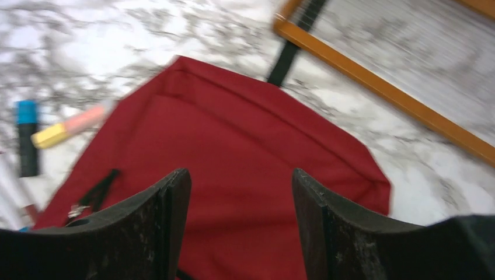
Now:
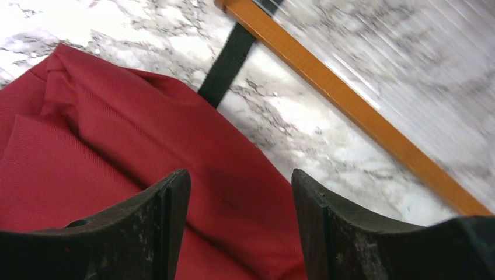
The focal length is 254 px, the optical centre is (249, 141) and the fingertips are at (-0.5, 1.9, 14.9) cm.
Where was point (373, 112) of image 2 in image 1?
[395, 88]
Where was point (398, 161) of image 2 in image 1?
[421, 124]
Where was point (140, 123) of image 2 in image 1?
[241, 93]
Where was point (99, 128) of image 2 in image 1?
[210, 100]
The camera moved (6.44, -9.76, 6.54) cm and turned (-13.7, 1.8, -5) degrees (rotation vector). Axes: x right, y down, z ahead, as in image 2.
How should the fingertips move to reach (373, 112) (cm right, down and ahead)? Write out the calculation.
Same point in image 1: (395, 88)
Lens distortion: small
Corrected for the turn = (395, 88) rotated by (13.7, -1.8, 5) degrees = (402, 36)
Parallax in y = 36 - 112 = -76 px
Pixels from centre = 36 - 141 = -105 px
Depth = (focal length · move down - pixels from centre · move ahead) / parallax = (254 · (-9.76) - (-105) · 6.54) / (-76) = (-2479.04 - (-686.7)) / (-76) = -1792.34 / (-76) = 23.6 cm
Right of the camera ≈ 11.7 cm
Down from the camera ≈ -2.7 cm
Offset = (right, down, depth) - fingertips = (11.7, -2.7, 23.6) - (-0.5, 1.9, 14.9) = (12.2, -4.6, 8.7) cm
If I closed now, would that point be between the fingertips? no
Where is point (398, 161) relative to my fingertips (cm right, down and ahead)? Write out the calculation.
Same point in image 1: (421, 124)
Lens distortion: small
Corrected for the turn = (421, 124) rotated by (13.7, -1.8, 5) degrees = (419, 77)
Parallax in y = 77 - 161 = -84 px
Pixels from centre = 77 - 141 = -64 px
Depth = (focal length · move down - pixels from centre · move ahead) / parallax = (254 · (-9.76) - (-64) · 6.54) / (-84) = (-2479.04 - (-418.56)) / (-84) = -2060.48 / (-84) = 24.5 cm
Right of the camera ≈ 14.6 cm
Down from the camera ≈ 2.0 cm
Offset = (right, down, depth) - fingertips = (14.6, 2.0, 24.5) - (-0.5, 1.9, 14.9) = (15.1, 0.1, 9.6) cm
If I closed now, would that point be between the fingertips? no
